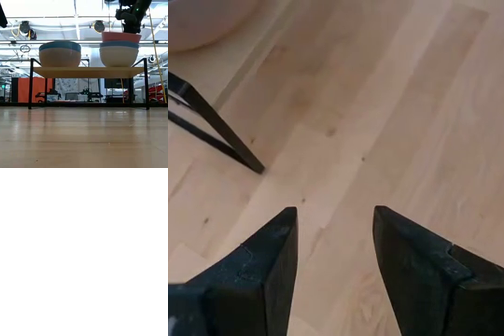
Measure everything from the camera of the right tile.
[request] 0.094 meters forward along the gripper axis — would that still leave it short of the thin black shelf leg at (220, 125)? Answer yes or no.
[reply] yes
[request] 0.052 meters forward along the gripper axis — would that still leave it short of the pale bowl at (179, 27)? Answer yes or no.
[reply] yes
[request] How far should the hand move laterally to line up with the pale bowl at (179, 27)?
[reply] Close to 9.8 centimeters to the left.
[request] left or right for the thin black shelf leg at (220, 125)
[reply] Confirmed: left.
